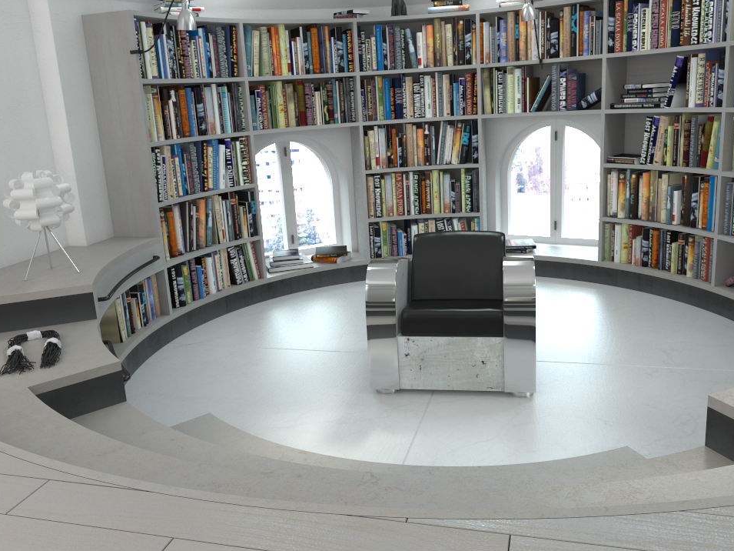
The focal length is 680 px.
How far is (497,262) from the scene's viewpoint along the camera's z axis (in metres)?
3.68

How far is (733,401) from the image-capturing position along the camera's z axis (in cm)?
208

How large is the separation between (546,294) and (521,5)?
2.14 m

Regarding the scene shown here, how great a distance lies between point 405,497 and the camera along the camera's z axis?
169 centimetres

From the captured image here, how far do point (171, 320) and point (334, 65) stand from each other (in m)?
2.30

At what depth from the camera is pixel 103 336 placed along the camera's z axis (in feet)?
13.0

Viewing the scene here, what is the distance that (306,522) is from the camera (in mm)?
1318

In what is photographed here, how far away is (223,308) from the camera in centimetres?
493

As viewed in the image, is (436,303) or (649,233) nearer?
(436,303)

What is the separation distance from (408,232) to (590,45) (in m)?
1.96

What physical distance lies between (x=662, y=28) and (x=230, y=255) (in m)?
3.31

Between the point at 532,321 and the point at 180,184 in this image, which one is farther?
the point at 180,184

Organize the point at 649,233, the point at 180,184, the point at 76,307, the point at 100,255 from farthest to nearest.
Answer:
the point at 649,233, the point at 180,184, the point at 100,255, the point at 76,307

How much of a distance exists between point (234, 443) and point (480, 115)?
350cm

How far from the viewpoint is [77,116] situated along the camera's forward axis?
4.04 metres

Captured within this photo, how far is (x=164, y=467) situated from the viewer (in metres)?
1.89

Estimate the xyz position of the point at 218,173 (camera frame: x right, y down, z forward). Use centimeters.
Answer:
(-105, -72, 479)

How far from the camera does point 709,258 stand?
4.41 metres

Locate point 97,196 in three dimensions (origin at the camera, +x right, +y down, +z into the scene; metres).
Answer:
(-1.69, -0.49, 4.24)

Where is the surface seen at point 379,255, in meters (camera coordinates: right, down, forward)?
(0.10, -0.16, 5.62)

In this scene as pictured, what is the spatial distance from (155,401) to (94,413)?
3.02ft

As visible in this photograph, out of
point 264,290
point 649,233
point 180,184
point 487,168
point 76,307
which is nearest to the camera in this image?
point 76,307

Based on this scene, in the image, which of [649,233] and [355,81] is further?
[355,81]
